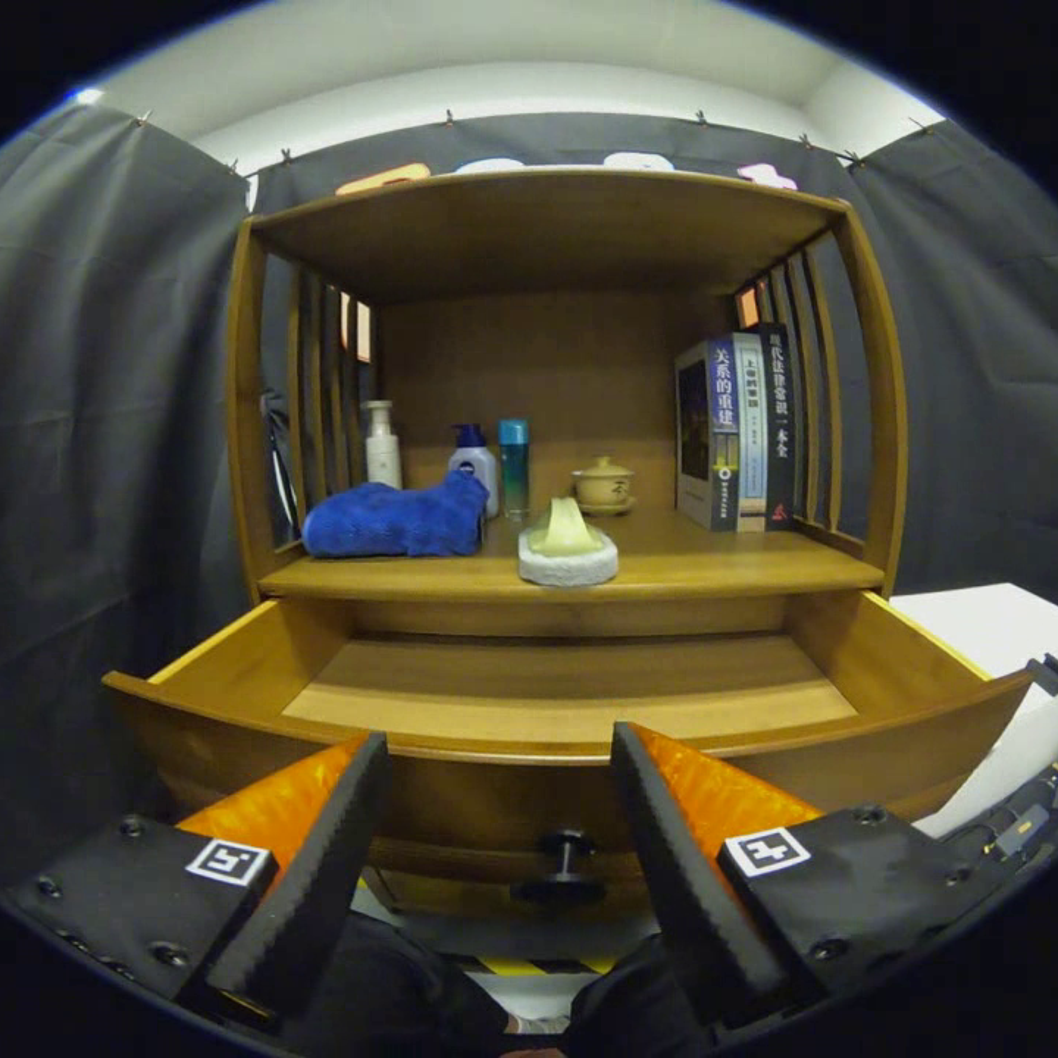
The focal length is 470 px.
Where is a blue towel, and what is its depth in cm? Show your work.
Pixel: (378, 519)
Edge pixels: (307, 517), (484, 512)
Size in pixels = √((484 - 307)² + (517 - 512)²) = 177 px
Physical size ≈ 17.4 cm
Distance = focal length · physical size / size in pixels = 470 · 17.4 / 177 = 46.2 cm
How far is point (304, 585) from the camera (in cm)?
37.5
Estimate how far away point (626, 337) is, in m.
0.627
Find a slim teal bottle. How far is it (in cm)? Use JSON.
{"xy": [516, 490], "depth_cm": 64.5}
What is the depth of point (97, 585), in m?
0.609
